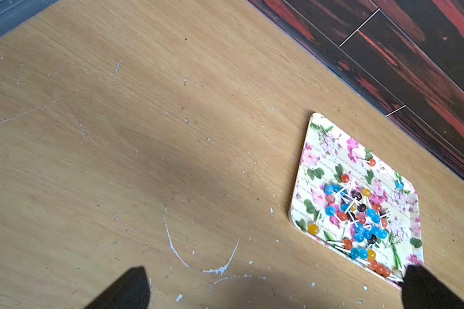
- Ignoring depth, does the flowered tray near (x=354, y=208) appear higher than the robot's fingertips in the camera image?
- Yes.
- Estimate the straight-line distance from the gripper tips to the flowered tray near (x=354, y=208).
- 389 mm.
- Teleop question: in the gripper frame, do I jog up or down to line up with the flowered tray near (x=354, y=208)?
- Down.
